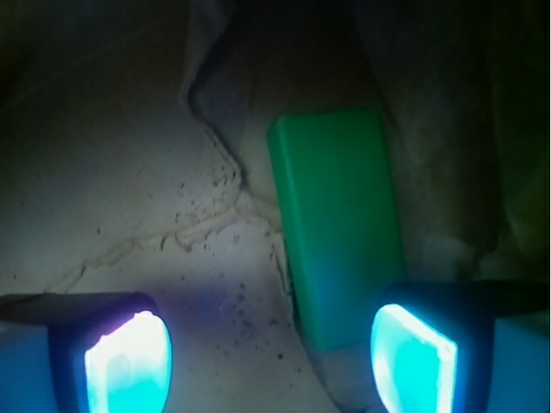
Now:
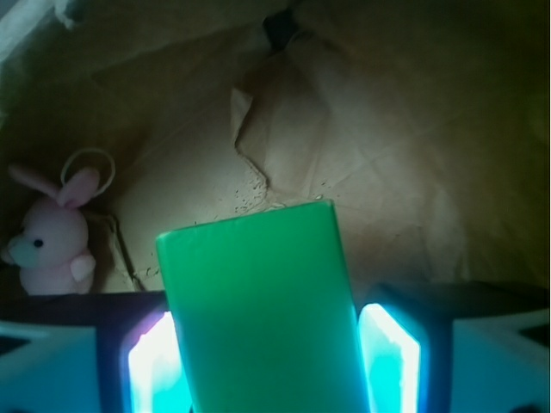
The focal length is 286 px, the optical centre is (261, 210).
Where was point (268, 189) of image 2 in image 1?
[242, 190]
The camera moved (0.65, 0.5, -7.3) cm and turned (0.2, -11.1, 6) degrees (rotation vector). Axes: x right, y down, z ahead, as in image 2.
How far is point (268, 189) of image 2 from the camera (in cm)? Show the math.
In image 1: (242, 190)
Lens distortion: small
Without the rotation = (242, 190) rotated by (-0.2, 11.1, -6) degrees = (296, 190)
Disparity in x = 296 − 268 = 28 px
Pixels from centre = 296 − 261 = 35 px
Depth = (focal length × move right − pixels from centre × move ahead) ÷ disparity = (286 × 0.65 − 35 × (-7.3)) ÷ 28 = (185.9 − (-255.5)) ÷ 28 = 441.4 ÷ 28 = 15.8 cm
